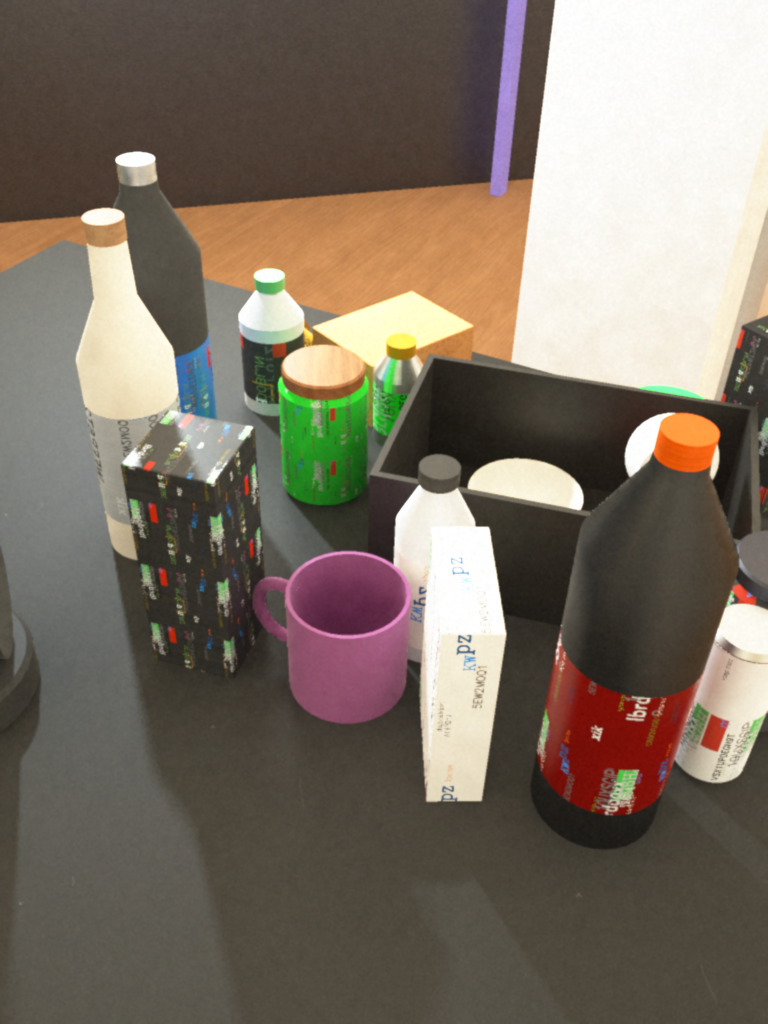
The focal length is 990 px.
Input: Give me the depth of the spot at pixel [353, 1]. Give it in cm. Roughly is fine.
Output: Approx. 355 centimetres
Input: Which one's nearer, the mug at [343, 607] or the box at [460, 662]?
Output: The box
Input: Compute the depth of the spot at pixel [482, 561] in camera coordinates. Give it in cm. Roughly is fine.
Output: Approx. 64 centimetres
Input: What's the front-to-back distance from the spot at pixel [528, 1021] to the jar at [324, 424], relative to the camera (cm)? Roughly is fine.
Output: Approx. 30 centimetres
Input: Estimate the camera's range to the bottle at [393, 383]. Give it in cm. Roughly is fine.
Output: Approx. 97 centimetres
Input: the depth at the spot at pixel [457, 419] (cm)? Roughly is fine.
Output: Approx. 96 centimetres
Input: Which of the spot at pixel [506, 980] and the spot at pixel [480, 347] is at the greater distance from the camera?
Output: The spot at pixel [480, 347]
